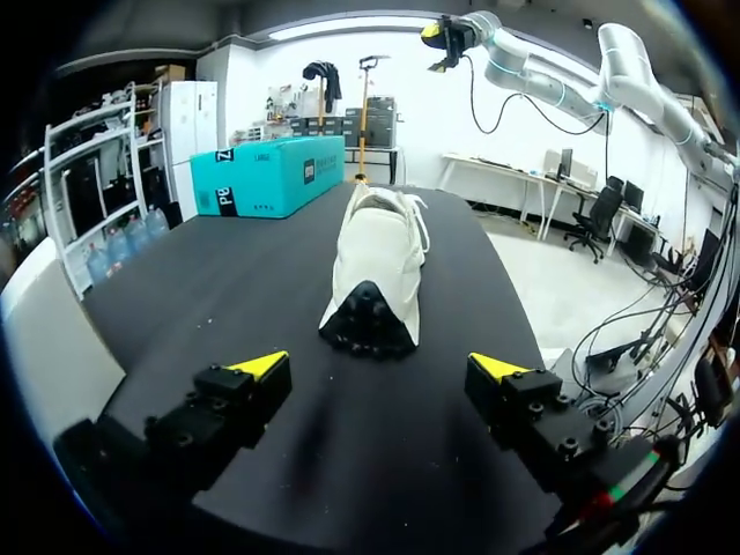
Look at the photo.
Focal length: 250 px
<question>distance from camera to pixel (215, 190)?</question>
<answer>0.45m</answer>
<question>From where this photo was taken, how far away is pixel (271, 88)?</question>
<answer>2.58m</answer>
<question>What depth does the camera see pixel (280, 97) at?</question>
<answer>2.66m</answer>
<question>Which one is closer up, pixel (322, 356) or pixel (274, 176)?</question>
<answer>pixel (322, 356)</answer>
<question>From the camera, how far is pixel (208, 112)?</question>
<answer>2.08m</answer>
<question>the depth at pixel (339, 94)?</question>
<answer>2.14m</answer>
